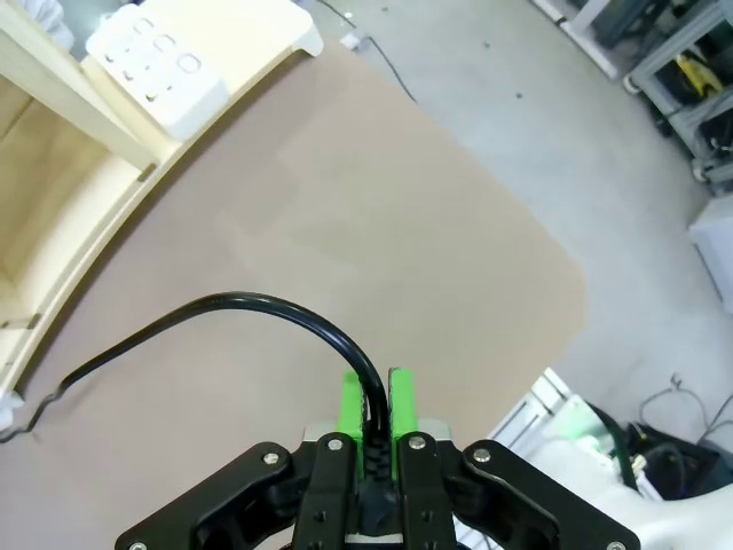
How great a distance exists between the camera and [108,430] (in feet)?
1.230

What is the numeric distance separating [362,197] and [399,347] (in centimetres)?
15.1

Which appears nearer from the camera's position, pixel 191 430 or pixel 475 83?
pixel 191 430

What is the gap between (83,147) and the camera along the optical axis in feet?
1.055

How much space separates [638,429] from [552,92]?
132.3 cm

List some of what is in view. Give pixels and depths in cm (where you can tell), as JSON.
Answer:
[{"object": "floor", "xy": [550, 138], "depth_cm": 137.1}, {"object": "cable", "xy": [265, 303]}]

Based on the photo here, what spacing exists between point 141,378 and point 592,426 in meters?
0.599

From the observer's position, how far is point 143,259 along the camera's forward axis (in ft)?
1.271

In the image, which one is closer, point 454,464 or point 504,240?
point 454,464

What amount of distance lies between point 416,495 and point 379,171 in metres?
0.361

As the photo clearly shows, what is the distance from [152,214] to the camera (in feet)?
1.279

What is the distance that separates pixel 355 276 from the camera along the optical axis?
1.313ft

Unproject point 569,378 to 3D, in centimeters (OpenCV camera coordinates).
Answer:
(71.6, 33.5, 132.6)

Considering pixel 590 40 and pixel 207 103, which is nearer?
pixel 207 103

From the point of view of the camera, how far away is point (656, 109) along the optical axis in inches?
55.45

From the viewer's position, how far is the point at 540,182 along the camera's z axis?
1357 mm

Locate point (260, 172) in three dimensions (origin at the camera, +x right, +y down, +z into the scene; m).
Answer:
(-0.107, -0.112, 0.400)

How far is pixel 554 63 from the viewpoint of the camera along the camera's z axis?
1397mm
